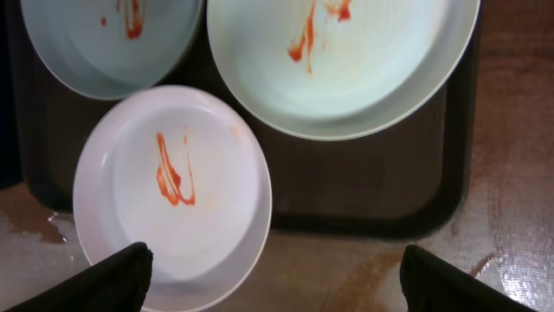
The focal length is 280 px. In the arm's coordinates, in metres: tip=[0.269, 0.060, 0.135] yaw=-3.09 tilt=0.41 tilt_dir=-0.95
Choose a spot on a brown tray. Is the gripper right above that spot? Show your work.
Brown tray: pixel (376, 185)
Going straight down, the gripper lands at: (315, 183)
Error right in the picture ≈ 0.048 m
Error up in the picture ≈ 0.000 m
Picture right, in the arm's axes = (cos(yaw), sin(yaw)) = (cos(-3.09), sin(-3.09)) = (-0.999, -0.052)
Picture up, in the arm's axes = (-sin(yaw), cos(yaw)) = (0.052, -0.999)
Move = error right · picture right + error up · picture up = 0.048 · (-0.999, -0.052) + 0.000 · (0.052, -0.999) = (-0.048, -0.002) m
Goal = tip + move = (0.269, 0.060) + (-0.048, -0.002) = (0.221, 0.058) m
Length of the move = √((-0.048)² + (-0.002)²) = 0.048 m
Lined up (within 0.02 m)? 0.048 ≥ 0.02, so no
